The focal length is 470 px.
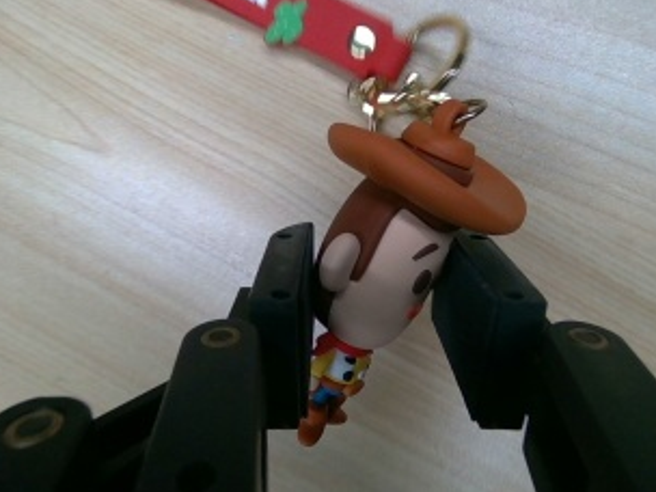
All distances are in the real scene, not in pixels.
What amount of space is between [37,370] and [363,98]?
14.5 centimetres

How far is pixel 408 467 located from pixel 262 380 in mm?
105

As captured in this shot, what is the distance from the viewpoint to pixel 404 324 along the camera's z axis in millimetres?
95

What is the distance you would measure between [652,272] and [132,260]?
15.9cm

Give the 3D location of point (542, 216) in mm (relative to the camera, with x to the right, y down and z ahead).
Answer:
(62, -8, 134)

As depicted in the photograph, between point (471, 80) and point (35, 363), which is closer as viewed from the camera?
point (471, 80)

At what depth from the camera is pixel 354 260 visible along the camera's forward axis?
0.090m

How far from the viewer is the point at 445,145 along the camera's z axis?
8.3 centimetres

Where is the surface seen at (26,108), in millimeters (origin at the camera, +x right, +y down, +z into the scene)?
(-97, -44, 153)

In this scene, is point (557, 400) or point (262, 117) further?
point (262, 117)

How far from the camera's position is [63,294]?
0.525 ft

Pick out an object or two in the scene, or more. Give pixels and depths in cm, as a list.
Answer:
- cowboy keychain [389,270]: 8.9 cm

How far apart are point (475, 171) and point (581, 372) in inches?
1.63

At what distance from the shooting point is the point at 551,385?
6.6cm

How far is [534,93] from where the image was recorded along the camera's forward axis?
13.0 centimetres

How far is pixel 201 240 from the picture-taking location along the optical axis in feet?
0.493

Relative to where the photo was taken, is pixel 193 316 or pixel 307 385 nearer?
pixel 307 385

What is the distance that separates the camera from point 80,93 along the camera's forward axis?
0.149m
